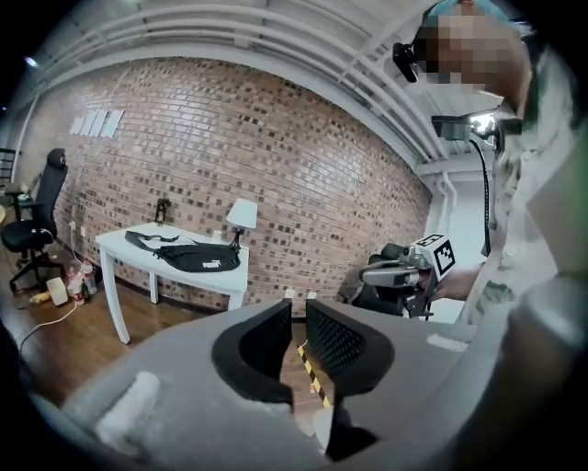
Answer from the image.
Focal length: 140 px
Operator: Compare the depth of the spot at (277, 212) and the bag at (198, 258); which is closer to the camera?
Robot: The bag at (198, 258), it seems.
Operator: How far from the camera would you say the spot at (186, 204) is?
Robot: That's 89.9cm.
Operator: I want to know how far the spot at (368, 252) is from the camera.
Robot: That's 154.1cm.
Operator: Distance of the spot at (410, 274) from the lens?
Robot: Approximately 20.3cm.
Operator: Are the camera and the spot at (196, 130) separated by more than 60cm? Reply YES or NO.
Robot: YES
